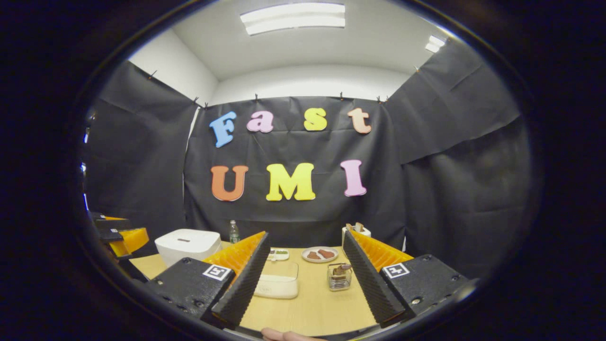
the camera and pixel (223, 219) less than 1700 millimeters apart? Answer in JSON.
Answer:
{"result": true}
Judge whether the bottle @ (233, 232) lies more than 1800 millimeters away from the camera. Answer in JSON.
Answer:
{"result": false}
In three-dimensional space, how far apart are the bottle @ (233, 232) and pixel (282, 65), in millimeters? Answer in JSON.
Answer:
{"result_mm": 2621}
Pixel (372, 120) and pixel (191, 178): which one is nearer to the camera? Answer in JSON.
Answer:
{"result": "pixel (191, 178)"}
Need depth of pixel (282, 65) from the camera. Measure in millimeters. Answer in JSON.
Answer:
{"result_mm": 1828}
From the camera, how far is pixel (348, 192), in millimeters? Answer in JSON.
Answer:
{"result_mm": 1048}
how far is pixel (379, 178) from pixel (306, 230) in real life
Measure in millimeters. Answer in JSON.
Answer:
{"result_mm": 714}
